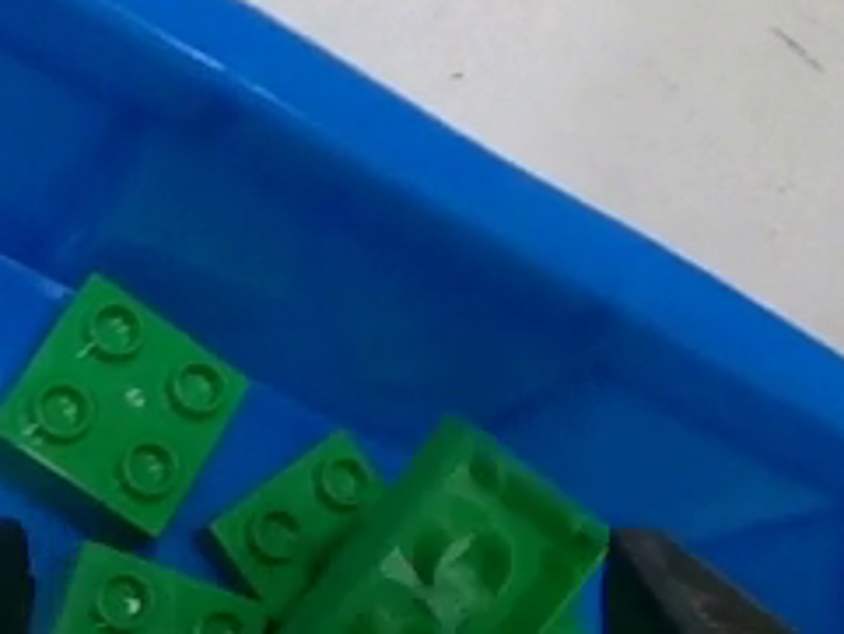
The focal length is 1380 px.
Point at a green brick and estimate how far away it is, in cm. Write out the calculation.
Pixel: (117, 408)
Edges: (30, 360), (201, 463)
Size in the image = √((201 − 30)² + (463 − 360)²) = 200 px
True size ≈ 3.1 cm
Depth = focal length × true size / size in the image = 1380 × 3.1 / 200 = 21.4 cm
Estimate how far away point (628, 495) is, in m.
0.236
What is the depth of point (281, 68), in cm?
17.5
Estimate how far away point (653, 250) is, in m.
0.194
